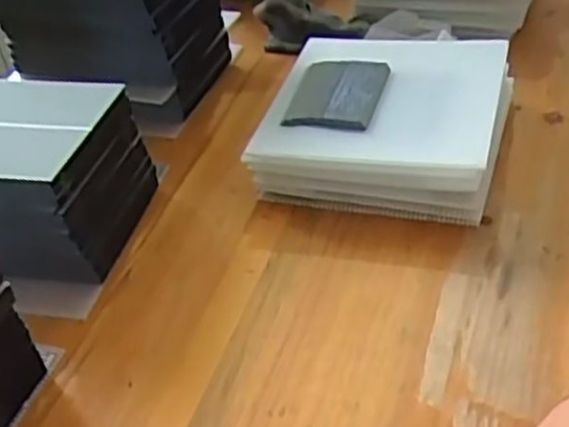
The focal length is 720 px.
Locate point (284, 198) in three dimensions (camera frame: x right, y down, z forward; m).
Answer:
(0.000, -0.011, 0.520)

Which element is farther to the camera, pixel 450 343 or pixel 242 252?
pixel 242 252

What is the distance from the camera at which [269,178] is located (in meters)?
0.509

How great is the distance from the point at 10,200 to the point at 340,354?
22.2 centimetres

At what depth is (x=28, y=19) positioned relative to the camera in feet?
1.949

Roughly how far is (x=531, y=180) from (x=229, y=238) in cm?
21.5

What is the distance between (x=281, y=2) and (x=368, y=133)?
0.232 meters

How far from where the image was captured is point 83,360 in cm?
43.8

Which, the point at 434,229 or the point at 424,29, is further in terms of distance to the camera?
the point at 424,29

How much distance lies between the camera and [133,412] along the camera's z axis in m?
0.405

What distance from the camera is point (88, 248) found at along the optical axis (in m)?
0.468

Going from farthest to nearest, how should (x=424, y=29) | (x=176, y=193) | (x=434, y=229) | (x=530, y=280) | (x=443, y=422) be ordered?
(x=424, y=29)
(x=176, y=193)
(x=434, y=229)
(x=530, y=280)
(x=443, y=422)

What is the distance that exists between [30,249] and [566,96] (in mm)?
413

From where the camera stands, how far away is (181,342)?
1.450 ft

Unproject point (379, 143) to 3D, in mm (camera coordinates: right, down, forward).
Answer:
(65, -48, 494)

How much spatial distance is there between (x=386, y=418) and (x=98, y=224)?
22.3 centimetres

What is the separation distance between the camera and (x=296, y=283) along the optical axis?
0.462m

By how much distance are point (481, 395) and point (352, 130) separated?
0.199m

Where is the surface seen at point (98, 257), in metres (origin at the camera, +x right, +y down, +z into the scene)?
(-0.122, 0.029, 0.473)

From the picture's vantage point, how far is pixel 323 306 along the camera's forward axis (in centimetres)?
44.7

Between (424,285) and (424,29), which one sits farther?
(424,29)

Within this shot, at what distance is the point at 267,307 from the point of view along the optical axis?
0.451 metres

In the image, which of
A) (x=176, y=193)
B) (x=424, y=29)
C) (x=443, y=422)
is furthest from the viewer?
(x=424, y=29)
